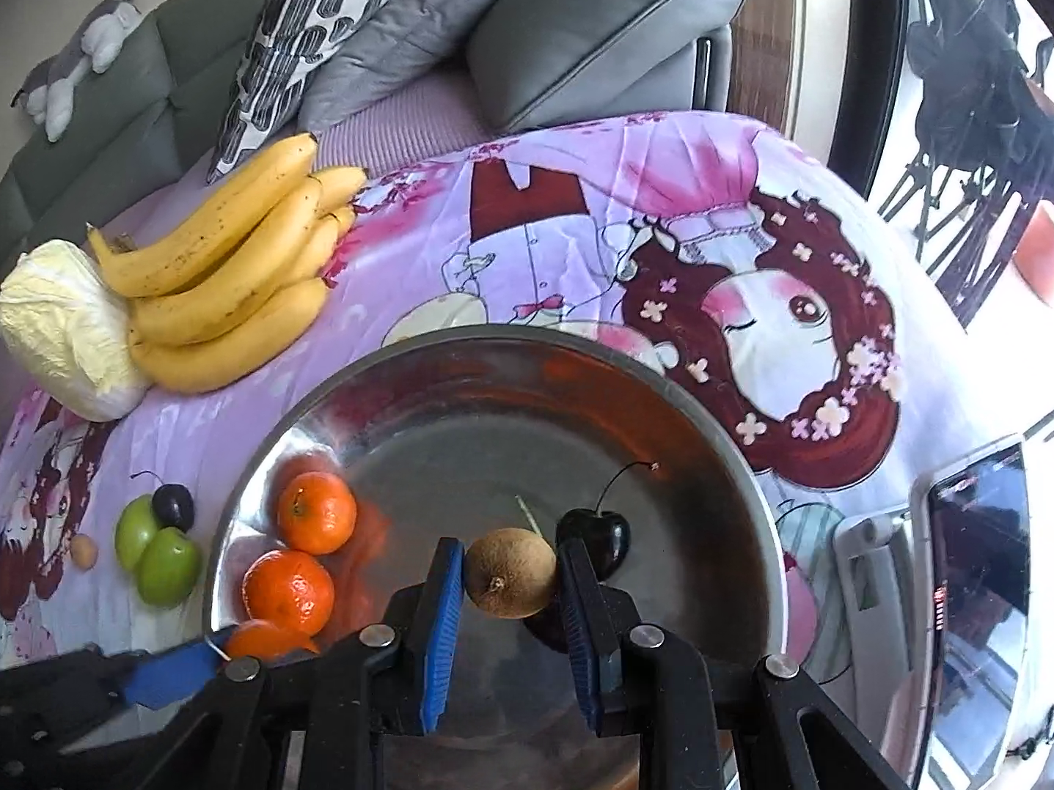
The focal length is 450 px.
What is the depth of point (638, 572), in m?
0.16
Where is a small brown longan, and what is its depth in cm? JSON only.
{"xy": [511, 569], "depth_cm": 10.9}
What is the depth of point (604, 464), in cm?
18.5
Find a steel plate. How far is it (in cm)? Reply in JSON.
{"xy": [450, 426], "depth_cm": 21.2}
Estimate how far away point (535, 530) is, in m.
0.18
